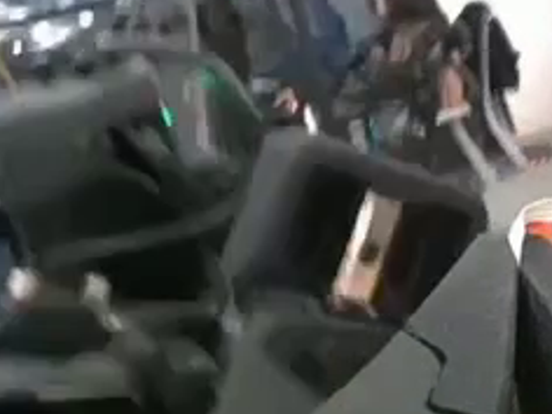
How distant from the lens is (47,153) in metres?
0.236

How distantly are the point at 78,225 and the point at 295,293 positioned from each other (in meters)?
0.089

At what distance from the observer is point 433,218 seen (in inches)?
7.61

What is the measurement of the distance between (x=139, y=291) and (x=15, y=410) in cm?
7.2

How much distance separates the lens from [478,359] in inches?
2.66

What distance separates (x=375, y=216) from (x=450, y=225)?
23mm

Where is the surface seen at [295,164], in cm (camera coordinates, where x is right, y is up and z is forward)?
(0.5, 1.0, 17.8)

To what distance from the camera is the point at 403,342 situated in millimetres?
72

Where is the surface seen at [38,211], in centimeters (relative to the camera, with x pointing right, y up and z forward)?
(-6.6, -0.1, 23.9)

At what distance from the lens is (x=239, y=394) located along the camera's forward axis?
17.0 centimetres

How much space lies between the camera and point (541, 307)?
0.081m

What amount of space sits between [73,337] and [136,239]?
0.168 ft

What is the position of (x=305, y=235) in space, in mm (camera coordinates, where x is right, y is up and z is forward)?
(7, -6, 180)

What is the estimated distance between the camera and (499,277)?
0.087m

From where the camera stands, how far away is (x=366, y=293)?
0.188 metres

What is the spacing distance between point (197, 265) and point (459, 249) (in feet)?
0.301

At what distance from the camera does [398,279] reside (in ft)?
0.630
